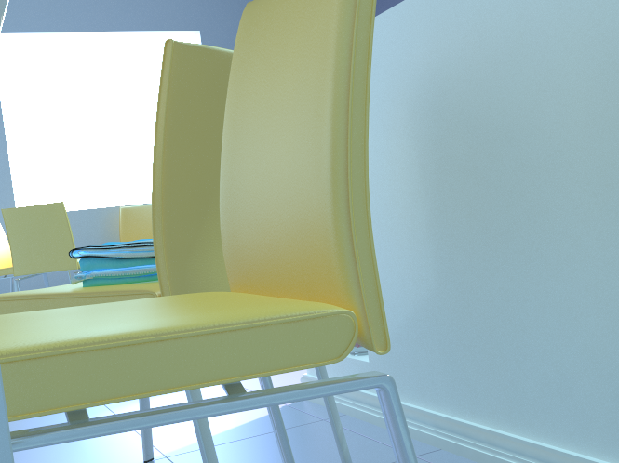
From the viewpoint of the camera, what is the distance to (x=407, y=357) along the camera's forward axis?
158cm

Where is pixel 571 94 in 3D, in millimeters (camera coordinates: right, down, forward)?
(349, -183, 1095)

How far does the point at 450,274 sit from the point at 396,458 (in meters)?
0.78

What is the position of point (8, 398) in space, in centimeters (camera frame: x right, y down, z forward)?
(-19, 11, 53)

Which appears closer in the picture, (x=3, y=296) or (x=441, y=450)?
(x=3, y=296)

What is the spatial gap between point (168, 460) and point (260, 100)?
3.29ft

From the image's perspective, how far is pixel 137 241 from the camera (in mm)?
1397

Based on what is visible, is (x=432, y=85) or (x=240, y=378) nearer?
(x=240, y=378)

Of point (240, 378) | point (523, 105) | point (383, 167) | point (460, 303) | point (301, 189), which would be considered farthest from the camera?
point (383, 167)

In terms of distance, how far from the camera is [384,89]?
1539 millimetres

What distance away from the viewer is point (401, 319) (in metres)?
1.58

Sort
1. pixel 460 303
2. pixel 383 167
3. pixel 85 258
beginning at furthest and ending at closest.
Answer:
pixel 383 167, pixel 460 303, pixel 85 258

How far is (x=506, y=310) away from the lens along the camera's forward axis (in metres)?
1.27

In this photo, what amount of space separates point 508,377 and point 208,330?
82 centimetres

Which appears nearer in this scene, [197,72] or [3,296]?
[197,72]

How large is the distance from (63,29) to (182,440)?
4.82 metres

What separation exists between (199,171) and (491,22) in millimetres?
486

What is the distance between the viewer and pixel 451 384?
144cm

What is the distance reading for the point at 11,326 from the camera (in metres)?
0.74

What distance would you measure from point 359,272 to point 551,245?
615 millimetres

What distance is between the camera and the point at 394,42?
149 cm

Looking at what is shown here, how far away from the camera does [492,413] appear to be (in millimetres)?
1338

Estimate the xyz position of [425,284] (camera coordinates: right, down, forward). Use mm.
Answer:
(211, 97, 1485)
